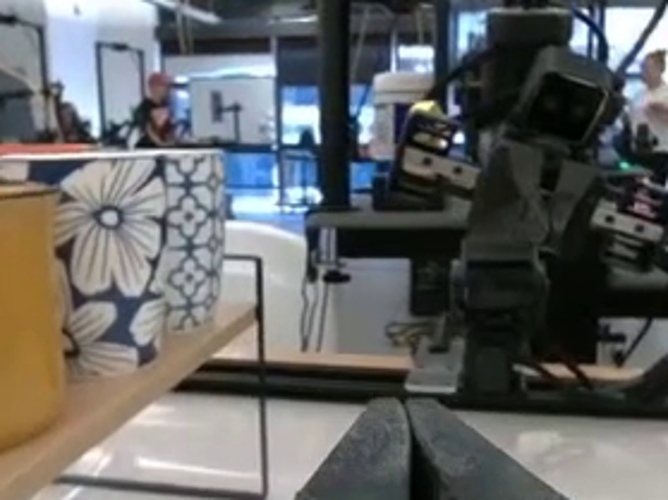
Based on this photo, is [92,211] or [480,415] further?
[480,415]

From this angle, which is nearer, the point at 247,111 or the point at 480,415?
the point at 480,415

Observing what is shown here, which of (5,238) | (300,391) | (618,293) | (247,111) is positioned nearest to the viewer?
(5,238)

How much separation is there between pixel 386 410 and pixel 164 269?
12.06 inches

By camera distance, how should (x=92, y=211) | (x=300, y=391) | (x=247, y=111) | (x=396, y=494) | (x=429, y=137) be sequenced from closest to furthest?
(x=396, y=494)
(x=92, y=211)
(x=429, y=137)
(x=300, y=391)
(x=247, y=111)

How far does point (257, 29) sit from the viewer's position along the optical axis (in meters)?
4.707

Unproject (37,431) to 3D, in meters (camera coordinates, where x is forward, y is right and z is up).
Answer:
(0.301, -0.117, -0.072)

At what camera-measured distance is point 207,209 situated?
453mm

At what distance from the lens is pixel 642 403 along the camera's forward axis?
73.3cm

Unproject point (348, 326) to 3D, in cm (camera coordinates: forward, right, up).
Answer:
(131.7, 2.4, -13.2)

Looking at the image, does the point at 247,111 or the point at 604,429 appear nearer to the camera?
the point at 604,429

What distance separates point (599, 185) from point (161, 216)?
272 millimetres

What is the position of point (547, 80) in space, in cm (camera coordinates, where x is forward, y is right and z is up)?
(49.0, 13.2, 10.4)

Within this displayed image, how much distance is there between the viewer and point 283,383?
809mm

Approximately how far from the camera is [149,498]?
57.3 centimetres

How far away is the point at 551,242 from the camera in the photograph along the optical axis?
45.0 centimetres

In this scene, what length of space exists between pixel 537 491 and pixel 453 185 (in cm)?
44.8

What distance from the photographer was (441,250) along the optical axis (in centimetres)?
119.3

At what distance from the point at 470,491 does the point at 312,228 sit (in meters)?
1.164

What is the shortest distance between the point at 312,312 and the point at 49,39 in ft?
13.153

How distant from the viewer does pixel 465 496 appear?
7.5cm

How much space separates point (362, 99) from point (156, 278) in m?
1.023

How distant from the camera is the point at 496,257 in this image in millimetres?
719
